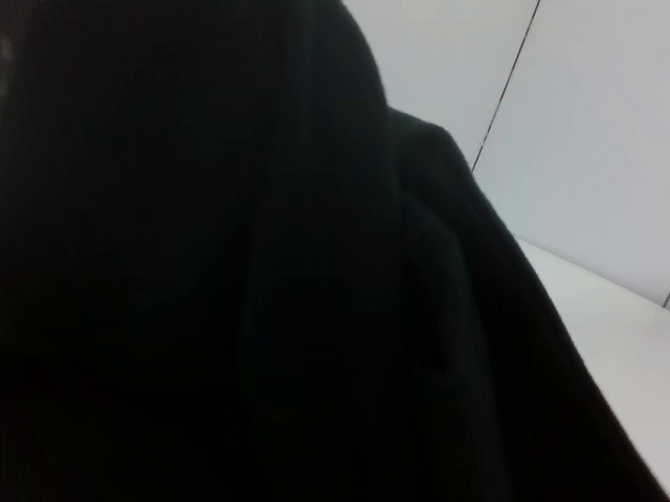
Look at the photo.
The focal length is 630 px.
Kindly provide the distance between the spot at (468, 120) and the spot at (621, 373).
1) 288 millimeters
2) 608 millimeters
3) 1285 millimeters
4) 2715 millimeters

2

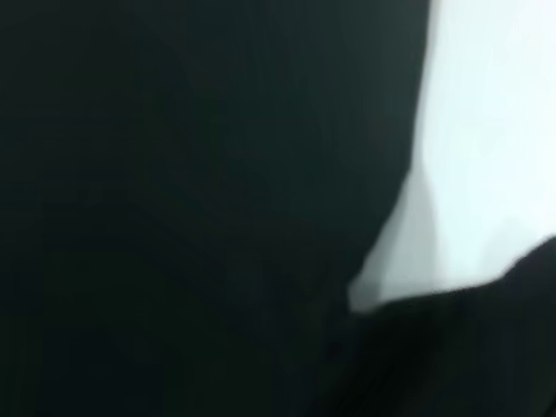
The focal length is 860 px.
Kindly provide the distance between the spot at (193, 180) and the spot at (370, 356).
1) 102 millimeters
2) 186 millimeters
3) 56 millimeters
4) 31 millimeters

1

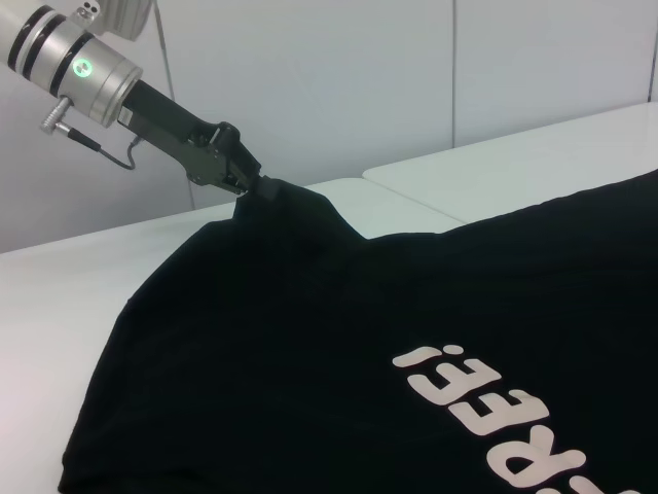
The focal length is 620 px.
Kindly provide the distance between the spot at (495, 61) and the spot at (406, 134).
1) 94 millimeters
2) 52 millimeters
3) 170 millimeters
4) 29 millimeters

3

